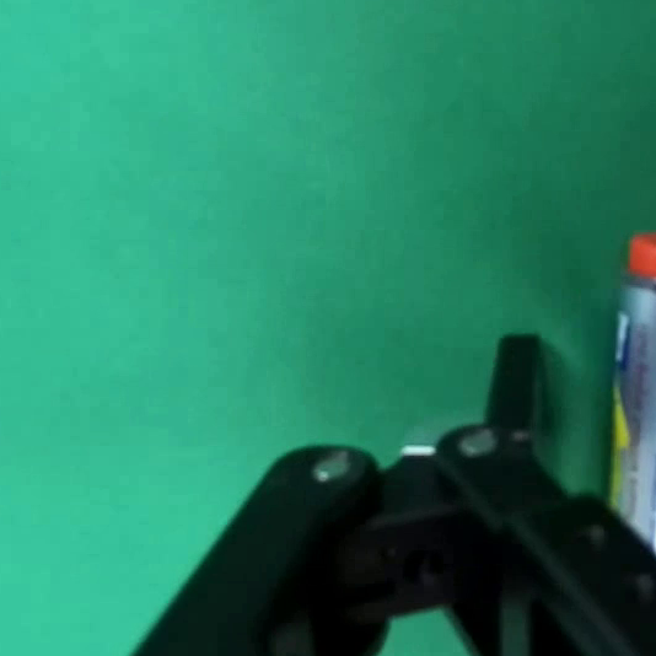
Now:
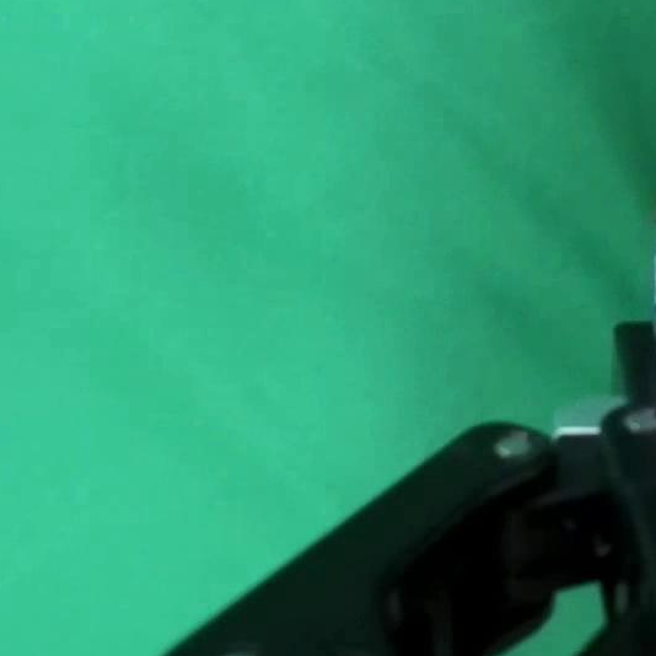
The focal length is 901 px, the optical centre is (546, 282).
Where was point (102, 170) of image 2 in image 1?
out of view
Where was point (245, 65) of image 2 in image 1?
[103, 289]
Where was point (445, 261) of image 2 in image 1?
hidden
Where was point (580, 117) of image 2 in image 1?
[514, 299]
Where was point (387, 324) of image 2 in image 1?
hidden
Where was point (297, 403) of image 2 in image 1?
hidden
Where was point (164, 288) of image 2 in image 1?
[52, 546]
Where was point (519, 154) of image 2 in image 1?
[447, 348]
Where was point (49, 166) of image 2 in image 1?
out of view
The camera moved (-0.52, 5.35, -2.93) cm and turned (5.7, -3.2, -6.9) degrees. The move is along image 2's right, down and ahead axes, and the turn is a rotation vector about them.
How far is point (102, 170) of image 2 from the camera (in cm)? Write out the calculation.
Same point in image 1: out of view, so can't triangulate
Depth by eye ≈ 19.3 cm
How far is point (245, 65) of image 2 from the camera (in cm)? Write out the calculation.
Same point in image 1: (103, 289)
Lens distortion: small
Corrected for the turn = (103, 289) rotated by (-5.7, 3.2, 6.9) degrees = (160, 328)
Shift in y = 328 − 65 = 263 px
Pixels from centre = 328 − 282 = 46 px
Depth = (focal length × move down − pixels from centre × move ahead) ÷ shift = (901 × 5.35 − 46 × (-2.93)) ÷ 263 = (4820.35 − (-134.78)) ÷ 263 = 4955.13 ÷ 263 = 18.8 cm
